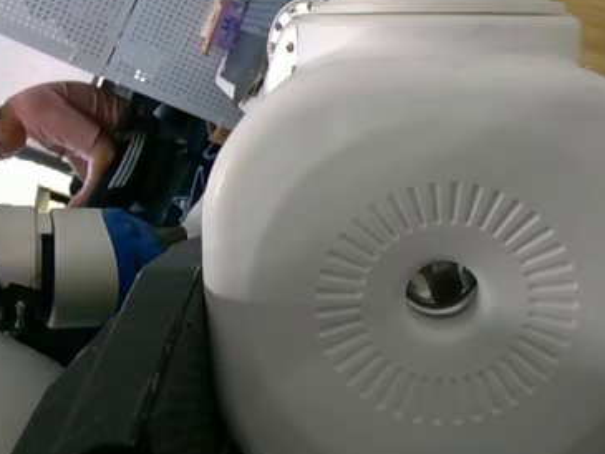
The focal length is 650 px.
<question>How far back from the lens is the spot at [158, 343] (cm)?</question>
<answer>Its depth is about 7.0 centimeters.</answer>
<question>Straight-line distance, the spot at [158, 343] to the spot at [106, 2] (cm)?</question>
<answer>The distance is about 136.6 centimeters.</answer>
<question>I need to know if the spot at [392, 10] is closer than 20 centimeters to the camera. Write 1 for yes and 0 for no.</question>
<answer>1</answer>
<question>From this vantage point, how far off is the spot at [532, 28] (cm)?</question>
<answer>The camera is 6.8 centimeters from the spot at [532, 28].</answer>
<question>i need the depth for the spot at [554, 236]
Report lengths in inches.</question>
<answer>Roughly 2.7 inches from the viewpoint.</answer>
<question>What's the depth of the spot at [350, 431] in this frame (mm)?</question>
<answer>79 millimeters or so.</answer>
